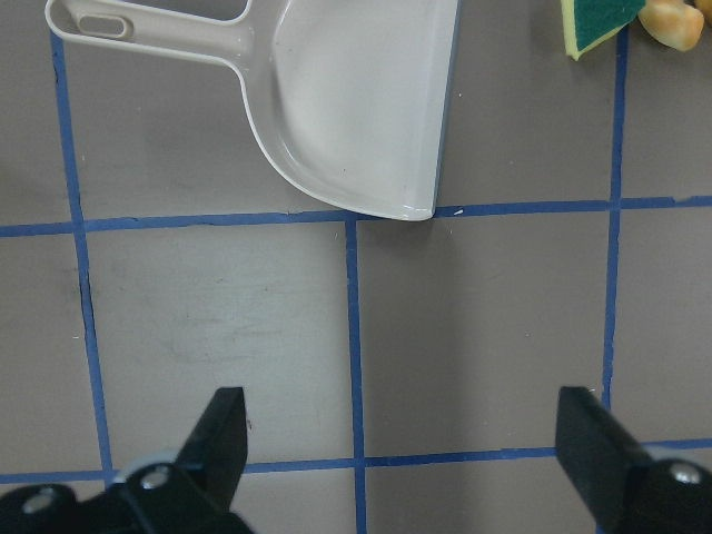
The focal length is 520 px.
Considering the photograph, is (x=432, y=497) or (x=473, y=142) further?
(x=432, y=497)

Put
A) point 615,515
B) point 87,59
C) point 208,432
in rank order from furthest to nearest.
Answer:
point 87,59
point 208,432
point 615,515

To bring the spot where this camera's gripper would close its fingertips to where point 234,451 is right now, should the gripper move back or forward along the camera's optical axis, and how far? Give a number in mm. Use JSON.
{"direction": "back", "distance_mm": 29}

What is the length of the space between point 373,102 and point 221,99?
0.420 ft

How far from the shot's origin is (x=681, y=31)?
425mm

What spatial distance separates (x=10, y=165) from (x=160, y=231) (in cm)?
13.7

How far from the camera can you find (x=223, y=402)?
0.131 meters

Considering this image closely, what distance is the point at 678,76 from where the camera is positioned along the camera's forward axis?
0.452 metres

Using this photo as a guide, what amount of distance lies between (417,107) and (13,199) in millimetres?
357

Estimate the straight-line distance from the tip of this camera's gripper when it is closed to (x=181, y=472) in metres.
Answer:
0.076

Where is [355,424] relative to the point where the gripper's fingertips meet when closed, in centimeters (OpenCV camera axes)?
(-2.1, 11.1, 33.2)

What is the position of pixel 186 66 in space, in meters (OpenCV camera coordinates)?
(-0.150, -0.167, 0.435)

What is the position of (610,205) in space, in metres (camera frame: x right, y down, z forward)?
(0.220, -0.054, 0.466)

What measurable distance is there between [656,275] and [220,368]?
410 mm

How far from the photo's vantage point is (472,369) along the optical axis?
0.486 metres

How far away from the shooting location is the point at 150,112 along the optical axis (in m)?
0.440

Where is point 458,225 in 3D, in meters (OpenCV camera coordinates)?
(0.084, -0.036, 0.465)

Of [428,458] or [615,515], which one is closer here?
[615,515]

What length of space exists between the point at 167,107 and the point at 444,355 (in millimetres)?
327

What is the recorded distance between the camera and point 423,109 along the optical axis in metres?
0.445

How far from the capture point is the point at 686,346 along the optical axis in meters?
0.491

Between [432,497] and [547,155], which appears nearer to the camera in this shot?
[547,155]

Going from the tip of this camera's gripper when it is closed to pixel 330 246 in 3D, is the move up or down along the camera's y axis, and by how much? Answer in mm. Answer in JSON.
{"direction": "up", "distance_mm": 56}

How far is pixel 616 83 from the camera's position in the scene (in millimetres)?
451

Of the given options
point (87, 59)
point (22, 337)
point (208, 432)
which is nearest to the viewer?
point (208, 432)

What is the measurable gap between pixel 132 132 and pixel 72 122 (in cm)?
5.0

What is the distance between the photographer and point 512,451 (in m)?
0.501
